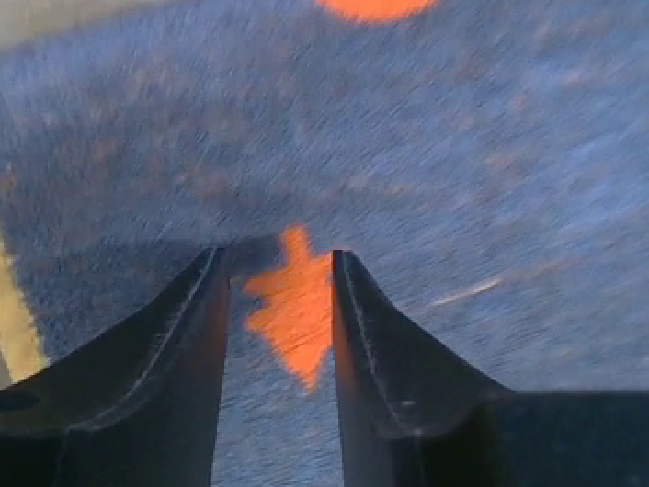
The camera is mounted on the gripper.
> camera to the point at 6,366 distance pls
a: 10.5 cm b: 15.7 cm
b
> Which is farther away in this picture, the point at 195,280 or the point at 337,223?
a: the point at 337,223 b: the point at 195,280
a
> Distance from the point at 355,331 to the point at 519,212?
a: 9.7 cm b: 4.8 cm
a
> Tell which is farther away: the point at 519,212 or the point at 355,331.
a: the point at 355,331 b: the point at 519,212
b
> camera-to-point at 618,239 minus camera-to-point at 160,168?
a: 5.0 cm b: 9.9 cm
a
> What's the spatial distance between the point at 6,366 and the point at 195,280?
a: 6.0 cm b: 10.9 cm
a
